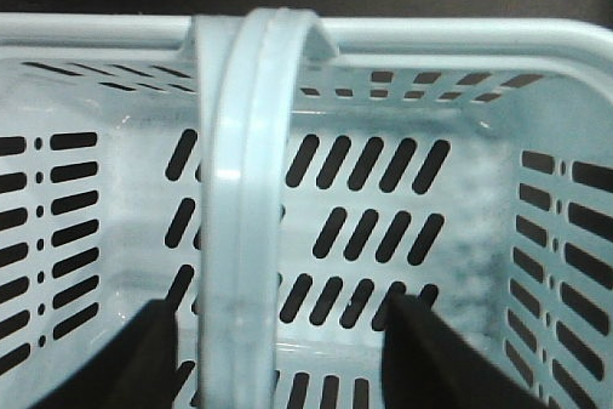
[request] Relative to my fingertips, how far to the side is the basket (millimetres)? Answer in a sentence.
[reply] The lateral shift required before the jaws line up with the basket is 114 mm to the right.
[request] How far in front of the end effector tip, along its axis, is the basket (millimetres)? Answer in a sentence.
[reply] Along the gripper's pointing direction, the basket lies ahead of the fingertips by 203 mm.
